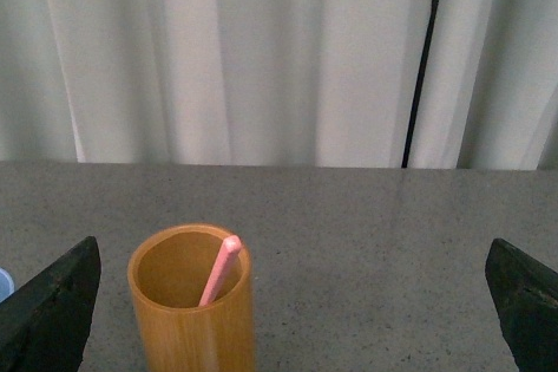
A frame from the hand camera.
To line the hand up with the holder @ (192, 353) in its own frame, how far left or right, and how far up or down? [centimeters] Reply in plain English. Aligning the claw with the holder @ (192, 353) in the gripper frame takes 4.1 cm to the left and 18.4 cm down.
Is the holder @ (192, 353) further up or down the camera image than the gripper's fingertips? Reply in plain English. The holder @ (192, 353) is further down in the camera image.
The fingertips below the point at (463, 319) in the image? No.
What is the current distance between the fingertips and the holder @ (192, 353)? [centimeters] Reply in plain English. The distance from the fingertips to the holder @ (192, 353) is 21.8 cm.
